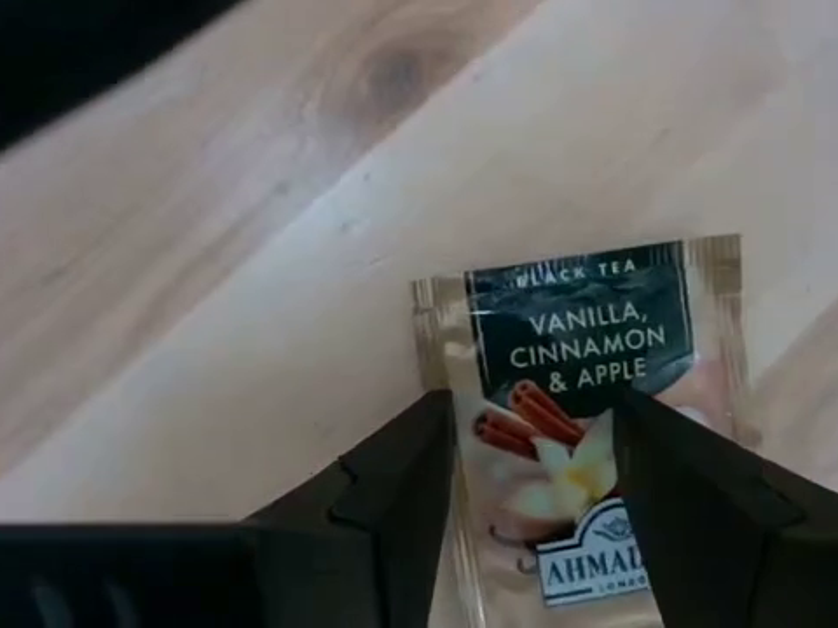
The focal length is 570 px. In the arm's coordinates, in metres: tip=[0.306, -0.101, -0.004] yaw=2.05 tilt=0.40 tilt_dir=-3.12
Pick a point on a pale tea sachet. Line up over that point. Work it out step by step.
Pale tea sachet: pixel (594, 349)
Going straight down, the gripper lands at: (535, 417)
Offset right in the image ≈ 0.011 m
Offset up in the image ≈ 0.013 m
Image right, in the arm's axes = (cos(yaw), sin(yaw)) = (cos(2.05), sin(2.05)) = (-0.461, 0.887)
Image up, in the arm's axes = (-sin(yaw), cos(yaw)) = (-0.887, -0.461)
Move = offset right × image right + offset up × image up = 0.011 × (-0.461, 0.887) + 0.013 × (-0.887, -0.461) = (-0.017, 0.004) m
Target = tip + move = (0.306, -0.101) + (-0.017, 0.004) = (0.289, -0.097) m
Distance to move = √((-0.017)² + 0.004²) = 0.017 m
Lined up to begin with (within 0.02 m)? 0.017 < 0.02, so yes
